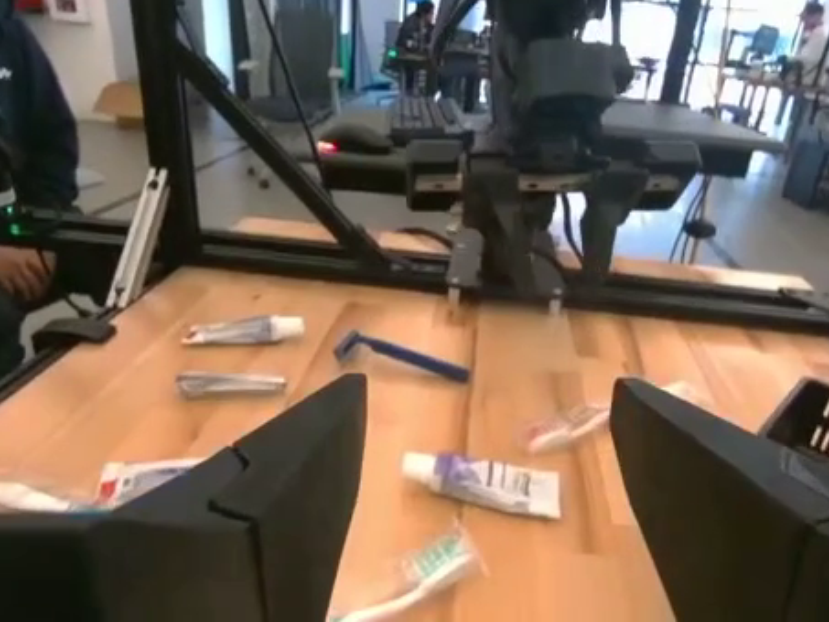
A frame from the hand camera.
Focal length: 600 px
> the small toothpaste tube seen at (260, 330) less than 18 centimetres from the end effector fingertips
no
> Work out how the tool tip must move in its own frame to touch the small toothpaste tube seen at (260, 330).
left by 17.2 centimetres / down by 15.5 centimetres / forward by 38.1 centimetres
